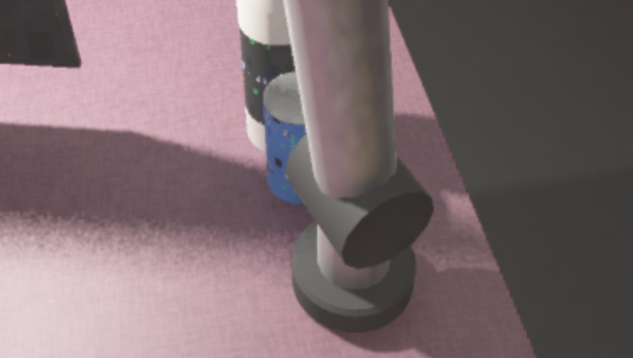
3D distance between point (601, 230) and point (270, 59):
127.1 centimetres.
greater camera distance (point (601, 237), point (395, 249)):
Point (601, 237).
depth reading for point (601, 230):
184.4 centimetres.
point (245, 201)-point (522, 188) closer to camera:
Point (245, 201).
